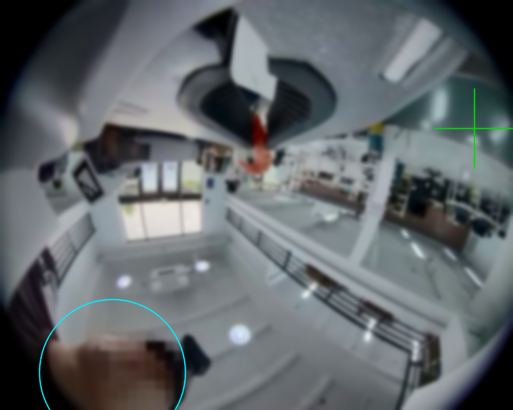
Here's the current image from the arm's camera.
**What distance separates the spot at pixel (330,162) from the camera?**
1.99 meters

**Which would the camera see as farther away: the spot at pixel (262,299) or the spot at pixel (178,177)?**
the spot at pixel (178,177)

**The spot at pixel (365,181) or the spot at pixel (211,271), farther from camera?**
the spot at pixel (211,271)

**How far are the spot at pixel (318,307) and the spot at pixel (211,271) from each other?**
4.93 meters

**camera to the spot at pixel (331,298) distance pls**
2.08 meters

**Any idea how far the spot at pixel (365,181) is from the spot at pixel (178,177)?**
7.40 meters

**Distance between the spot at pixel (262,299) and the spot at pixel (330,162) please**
4.82 meters

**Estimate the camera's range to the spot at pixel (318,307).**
3.77 meters

